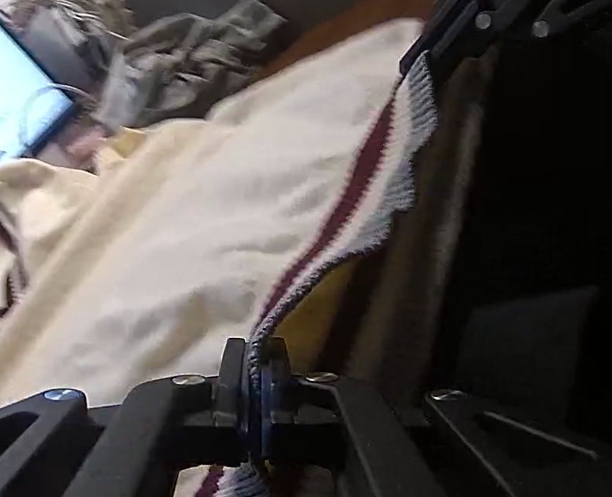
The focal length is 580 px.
Point (318,443) has a depth from the camera of 100 millimeters.
Between point (364,81) and point (201,165), the nearer to the camera turns out to be point (364,81).
From the camera, point (4,268) is more distant than point (524,487) by 405 millimeters.
Point (23,381) sits 332 millimeters from the camera.
From where the picture was taken, point (308,8) is about 569 millimeters away.
